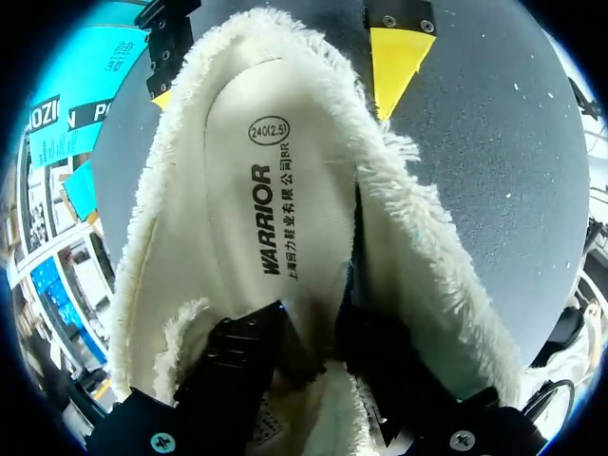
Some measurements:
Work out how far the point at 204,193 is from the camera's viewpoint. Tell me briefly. Around 7.6 centimeters.
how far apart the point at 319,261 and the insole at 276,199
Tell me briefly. roughly 3.0 centimeters
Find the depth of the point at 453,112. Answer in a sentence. Its depth is about 6.1 centimeters.
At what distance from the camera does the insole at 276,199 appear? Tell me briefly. 7.7 centimeters, roughly.
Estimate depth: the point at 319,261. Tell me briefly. 8.2 centimeters or so.
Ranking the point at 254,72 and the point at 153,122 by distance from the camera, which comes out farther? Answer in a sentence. The point at 153,122, it's more distant.
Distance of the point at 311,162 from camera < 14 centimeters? yes
